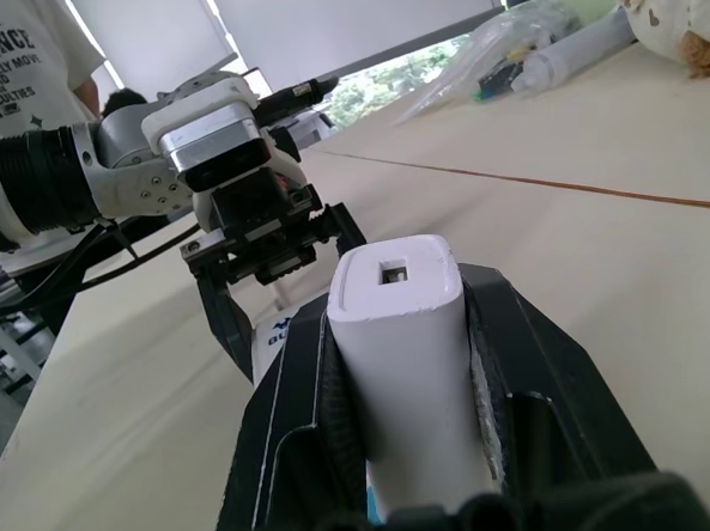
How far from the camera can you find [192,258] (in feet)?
0.73

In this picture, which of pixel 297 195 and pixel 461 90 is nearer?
pixel 297 195

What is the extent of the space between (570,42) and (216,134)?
436 millimetres

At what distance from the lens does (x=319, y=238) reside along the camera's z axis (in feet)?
0.85

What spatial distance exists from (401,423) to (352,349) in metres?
0.01

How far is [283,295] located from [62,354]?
243mm

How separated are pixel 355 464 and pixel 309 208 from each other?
0.18 m

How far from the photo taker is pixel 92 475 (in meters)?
0.24

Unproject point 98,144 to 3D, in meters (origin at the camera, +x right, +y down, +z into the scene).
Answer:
(-0.143, -0.068, 0.265)

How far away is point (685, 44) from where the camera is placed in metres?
0.33

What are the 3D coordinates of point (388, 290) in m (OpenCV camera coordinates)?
(0.005, 0.004, 0.076)

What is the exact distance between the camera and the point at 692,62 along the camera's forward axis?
33.3 centimetres

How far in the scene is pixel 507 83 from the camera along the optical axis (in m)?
0.51

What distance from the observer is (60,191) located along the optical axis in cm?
26.8

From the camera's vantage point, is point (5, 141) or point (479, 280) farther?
point (5, 141)

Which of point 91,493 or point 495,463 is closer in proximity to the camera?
point 495,463

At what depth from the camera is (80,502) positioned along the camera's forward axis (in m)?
0.22
